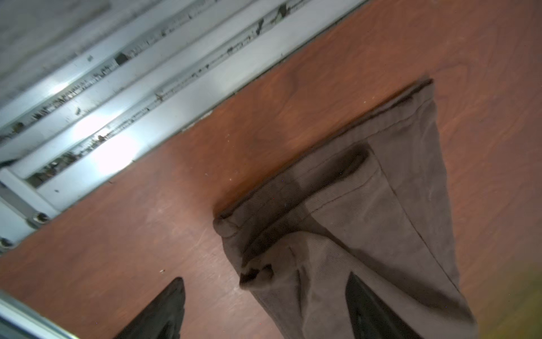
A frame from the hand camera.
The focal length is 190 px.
Scanning the photo from left to right, which object comes up first: the bunched hem located at (257, 273) or the aluminium rail located at (117, 117)?
A. the aluminium rail
B. the bunched hem
A.
Would the aluminium rail located at (117, 117) have to shift right in the image to move horizontally toward the bunched hem located at (257, 273)?
A. no
B. yes
B.
